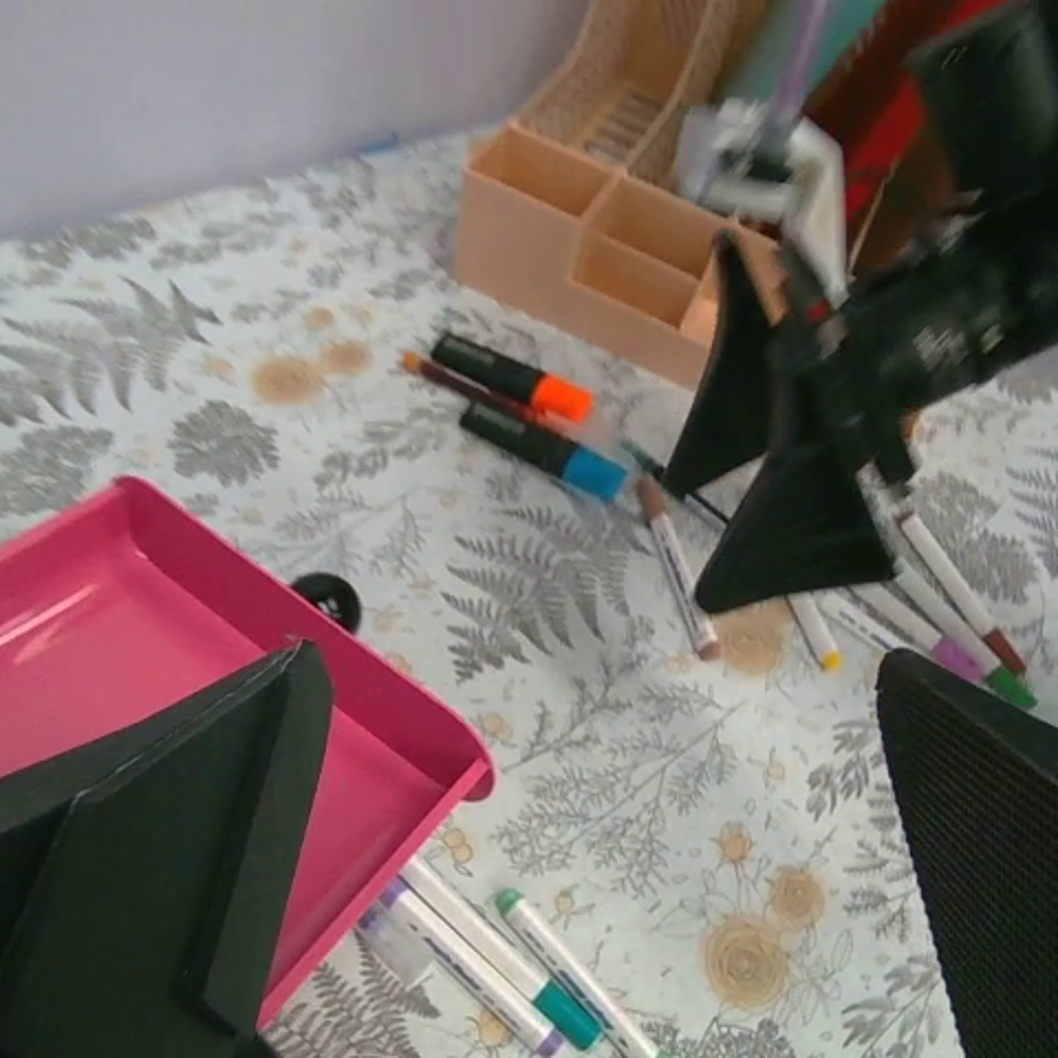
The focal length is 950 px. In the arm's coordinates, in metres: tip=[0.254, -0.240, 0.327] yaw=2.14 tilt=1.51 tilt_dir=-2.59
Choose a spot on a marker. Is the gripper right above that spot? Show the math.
Marker: pixel (525, 975)
Going straight down, the gripper lands at: (439, 1019)
Error right in the image ≈ 0.034 m
Error up in the image ≈ 0.018 m
Image right, in the arm's axes = (cos(yaw), sin(yaw)) = (cos(2.14), sin(2.14)) = (-0.539, 0.842)
Image up, in the arm's axes = (-sin(yaw), cos(yaw)) = (-0.842, -0.539)
Move = error right × image right + error up × image up = 0.034 × (-0.539, 0.842) + 0.018 × (-0.842, -0.539) = (-0.033, 0.019) m
New position = tip + move = (0.254, -0.240) + (-0.033, 0.019) = (0.221, -0.221) m
Distance to move = √((-0.033)² + 0.019²) = 0.038 m
Lined up (within 0.02 m)? 0.038 ≥ 0.02, so no
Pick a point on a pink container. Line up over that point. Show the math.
Pink container: pixel (115, 607)
Going straight down, the gripper lands at: (439, 1019)
Error right in the image ≈ -0.141 m
Error up in the image ≈ 0.115 m
Image right, in the arm's axes = (cos(yaw), sin(yaw)) = (cos(2.14), sin(2.14)) = (-0.539, 0.842)
Image up, in the arm's axes = (-sin(yaw), cos(yaw)) = (-0.842, -0.539)
Move = error right × image right + error up × image up = -0.141 × (-0.539, 0.842) + 0.115 × (-0.842, -0.539) = (-0.021, -0.181) m
New position = tip + move = (0.254, -0.240) + (-0.021, -0.181) = (0.233, -0.421) m
Distance to move = √((-0.021)² + (-0.181)²) = 0.182 m
Lined up before moving (within 0.02 m)? 0.182 ≥ 0.02, so no
